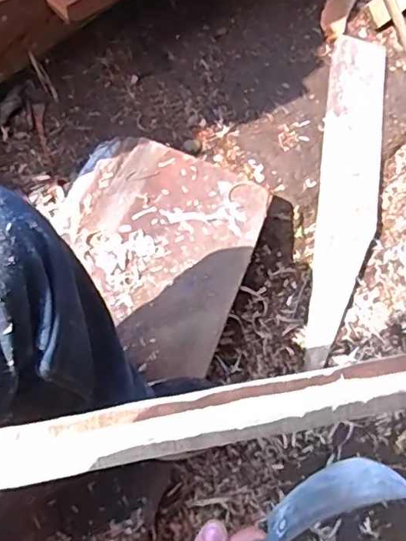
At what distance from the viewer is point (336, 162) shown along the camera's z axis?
108.8 centimetres

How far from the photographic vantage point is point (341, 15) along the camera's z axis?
1198 mm

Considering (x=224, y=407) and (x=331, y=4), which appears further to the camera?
(x=331, y=4)

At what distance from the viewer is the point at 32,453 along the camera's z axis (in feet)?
1.01

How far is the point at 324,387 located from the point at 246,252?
23.10 inches

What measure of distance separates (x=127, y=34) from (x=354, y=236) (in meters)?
0.59

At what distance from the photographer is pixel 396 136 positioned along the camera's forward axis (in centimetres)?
114.0

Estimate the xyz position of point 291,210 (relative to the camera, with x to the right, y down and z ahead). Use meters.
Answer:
(0.161, -0.110, 1.030)

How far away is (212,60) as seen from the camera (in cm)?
112.7

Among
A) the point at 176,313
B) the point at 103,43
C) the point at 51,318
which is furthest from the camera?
the point at 103,43

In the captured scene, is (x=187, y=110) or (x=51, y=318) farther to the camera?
(x=187, y=110)

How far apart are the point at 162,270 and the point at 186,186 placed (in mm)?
148

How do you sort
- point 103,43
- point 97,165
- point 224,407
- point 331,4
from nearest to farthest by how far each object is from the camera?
1. point 224,407
2. point 97,165
3. point 103,43
4. point 331,4

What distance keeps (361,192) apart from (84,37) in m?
0.60

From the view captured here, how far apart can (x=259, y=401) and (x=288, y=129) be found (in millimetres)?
885

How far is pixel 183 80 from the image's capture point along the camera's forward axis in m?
1.11

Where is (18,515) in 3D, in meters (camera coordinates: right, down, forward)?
(-0.223, 0.297, 0.721)

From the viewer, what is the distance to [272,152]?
108.1cm

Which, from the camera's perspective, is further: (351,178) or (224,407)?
(351,178)

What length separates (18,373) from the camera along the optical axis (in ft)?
1.39

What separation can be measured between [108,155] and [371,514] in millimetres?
698

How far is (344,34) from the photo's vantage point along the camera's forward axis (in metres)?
1.14

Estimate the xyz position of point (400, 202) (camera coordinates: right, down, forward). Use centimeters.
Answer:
(40.1, -13.8, 113.6)
